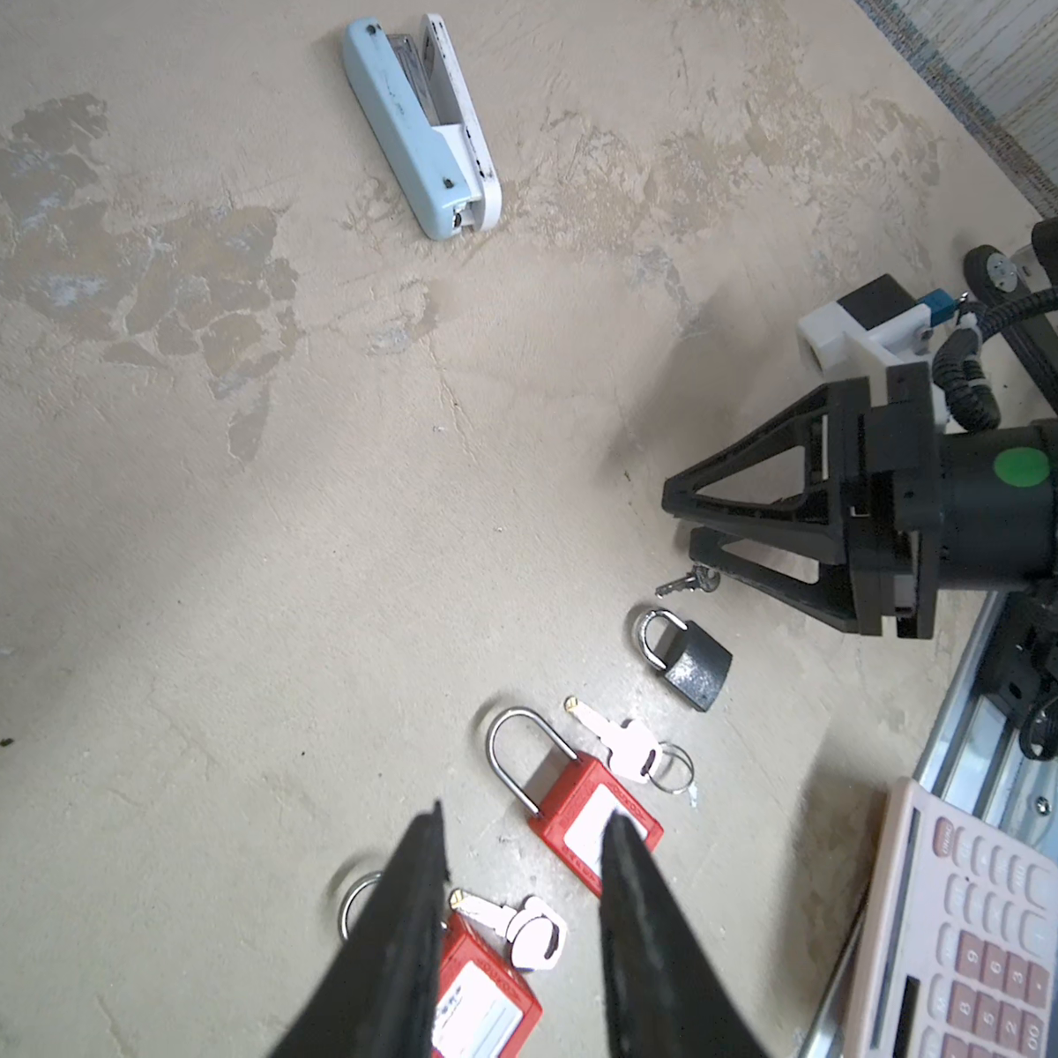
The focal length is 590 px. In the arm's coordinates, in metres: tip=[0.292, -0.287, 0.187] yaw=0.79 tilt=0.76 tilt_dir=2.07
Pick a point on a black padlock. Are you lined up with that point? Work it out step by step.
Black padlock: at (696, 664)
Spot straight below the gripper: (412, 743)
Offset right in the image ≈ 0.136 m
Offset up in the image ≈ 0.030 m
Image right, in the arm's axes = (cos(yaw), sin(yaw)) = (cos(0.79), sin(0.79)) = (0.704, 0.710)
Image up, in the arm's axes = (-sin(yaw), cos(yaw)) = (-0.710, 0.704)
Move = offset right * image right + offset up * image up = 0.136 * (0.704, 0.710) + 0.030 * (-0.710, 0.704) = (0.074, 0.118) m
Target = tip + move = (0.292, -0.287) + (0.074, 0.118) = (0.366, -0.169) m
Distance to move = sqrt(0.074^2 + 0.118^2) = 0.139 m
Lined up (within 0.02 m)? 0.139 >= 0.02, so no
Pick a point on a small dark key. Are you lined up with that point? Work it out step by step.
Small dark key: at (687, 580)
Spot straight below the gripper: (412, 743)
Offset right in the image ≈ 0.140 m
Offset up in the image ≈ 0.071 m
Image right, in the arm's axes = (cos(yaw), sin(yaw)) = (cos(0.79), sin(0.79)) = (0.704, 0.710)
Image up, in the arm's axes = (-sin(yaw), cos(yaw)) = (-0.710, 0.704)
Move = offset right * image right + offset up * image up = 0.140 * (0.704, 0.710) + 0.071 * (-0.710, 0.704) = (0.048, 0.149) m
Target = tip + move = (0.292, -0.287) + (0.048, 0.149) = (0.340, -0.138) m
Distance to move = sqrt(0.048^2 + 0.149^2) = 0.157 m
Lined up (within 0.02 m)? 0.157 >= 0.02, so no
